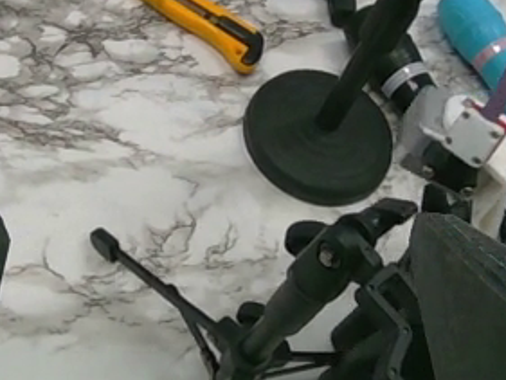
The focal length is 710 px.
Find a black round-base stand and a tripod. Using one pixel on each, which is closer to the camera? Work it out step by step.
Black round-base stand: pixel (319, 137), depth ≈ 49.1 cm
Tripod: pixel (238, 364), depth ≈ 33.2 cm
Compare the depths: 33.2 < 49.1
Closer: tripod
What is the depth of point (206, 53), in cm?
53.1
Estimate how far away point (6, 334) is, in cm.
38.1
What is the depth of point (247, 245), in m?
0.450
